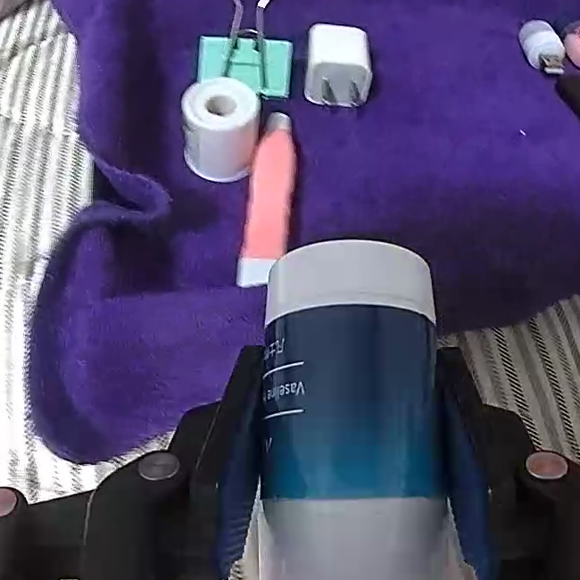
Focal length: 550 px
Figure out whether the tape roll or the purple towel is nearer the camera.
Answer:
tape roll
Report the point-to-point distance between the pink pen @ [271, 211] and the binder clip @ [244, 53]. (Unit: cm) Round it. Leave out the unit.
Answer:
9
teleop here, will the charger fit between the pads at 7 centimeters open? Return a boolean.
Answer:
True
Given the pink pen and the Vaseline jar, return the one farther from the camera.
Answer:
pink pen
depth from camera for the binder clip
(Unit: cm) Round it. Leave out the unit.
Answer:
24
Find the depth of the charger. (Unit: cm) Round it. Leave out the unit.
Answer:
23
